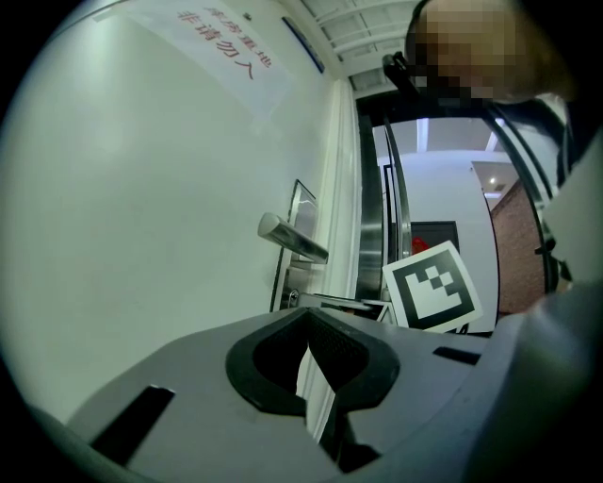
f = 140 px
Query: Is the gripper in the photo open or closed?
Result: closed or nearly closed
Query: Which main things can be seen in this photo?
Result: door, lever handle, paper sign, black-and-white marker, person, gripper
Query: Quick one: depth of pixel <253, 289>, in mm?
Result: 169 mm.
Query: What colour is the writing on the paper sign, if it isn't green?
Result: red
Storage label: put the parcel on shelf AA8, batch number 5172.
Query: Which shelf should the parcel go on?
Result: shelf AA8
